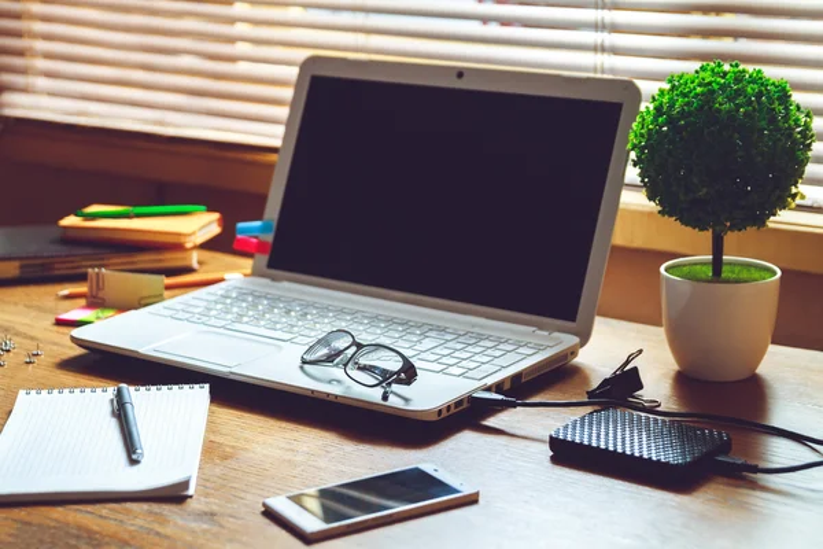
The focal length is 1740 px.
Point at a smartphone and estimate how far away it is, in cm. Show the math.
Location: (371, 500)
Endpoints: (269, 511), (478, 492)
Apparent span = √((478 - 269)² + (511 - 492)²) = 210 px
Physical span ≈ 14.5 cm
Distance from the camera = focal length × physical span / apparent span = 1740 × 14.5 / 210 = 120.1 cm
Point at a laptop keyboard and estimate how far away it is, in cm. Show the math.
Location: (357, 321)
Endpoints: (147, 309), (558, 342)
Apparent span = √((558 - 147)² + (342 - 309)²) = 412 px
Physical span ≈ 35.9 cm
Distance from the camera = focal length × physical span / apparent span = 1740 × 35.9 / 412 = 151.6 cm
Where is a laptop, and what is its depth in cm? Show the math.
Location: (413, 235)
Endpoints: (84, 346), (635, 111)
Apparent span = √((635 - 84)² + (346 - 111)²) = 599 px
Physical span ≈ 52.9 cm
Distance from the camera = focal length × physical span / apparent span = 1740 × 52.9 / 599 = 153.7 cm
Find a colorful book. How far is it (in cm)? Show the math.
Location: (144, 228)
Endpoints: (58, 224), (221, 229)
Apparent span = √((221 - 58)² + (229 - 224)²) = 163 px
Physical span ≈ 16.6 cm
Distance from the camera = focal length × physical span / apparent span = 1740 × 16.6 / 163 = 177.2 cm
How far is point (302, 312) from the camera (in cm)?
154.9
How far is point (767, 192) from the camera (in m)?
1.399
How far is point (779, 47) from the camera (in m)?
1.635
